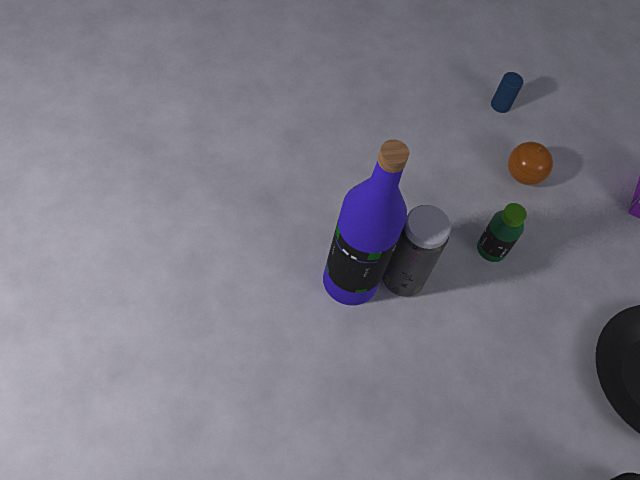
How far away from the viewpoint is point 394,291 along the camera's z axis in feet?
3.384

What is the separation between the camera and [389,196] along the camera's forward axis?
83.2cm

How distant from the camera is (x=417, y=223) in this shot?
0.923 m

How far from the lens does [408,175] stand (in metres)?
1.142

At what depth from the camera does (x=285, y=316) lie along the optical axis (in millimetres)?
1008

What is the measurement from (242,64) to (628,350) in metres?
0.710

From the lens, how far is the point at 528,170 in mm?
1114

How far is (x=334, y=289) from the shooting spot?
3.303 ft

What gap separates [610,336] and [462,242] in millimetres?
235

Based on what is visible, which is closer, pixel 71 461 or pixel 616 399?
pixel 71 461

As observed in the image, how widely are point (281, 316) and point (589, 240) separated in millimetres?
472

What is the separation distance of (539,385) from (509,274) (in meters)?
0.162

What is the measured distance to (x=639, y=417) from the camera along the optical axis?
3.233 ft

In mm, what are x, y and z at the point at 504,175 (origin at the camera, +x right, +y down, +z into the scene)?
(280, -98, 1163)

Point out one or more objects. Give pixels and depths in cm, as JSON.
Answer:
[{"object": "jar", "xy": [417, 250], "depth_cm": 92.7}, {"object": "bottle", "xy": [502, 233], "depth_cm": 102.5}]

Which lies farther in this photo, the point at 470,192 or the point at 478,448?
the point at 470,192

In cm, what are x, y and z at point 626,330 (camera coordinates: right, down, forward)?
(41.8, 12.3, 104.5)

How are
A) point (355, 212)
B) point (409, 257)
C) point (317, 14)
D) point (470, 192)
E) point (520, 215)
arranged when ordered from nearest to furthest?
point (355, 212), point (409, 257), point (520, 215), point (470, 192), point (317, 14)
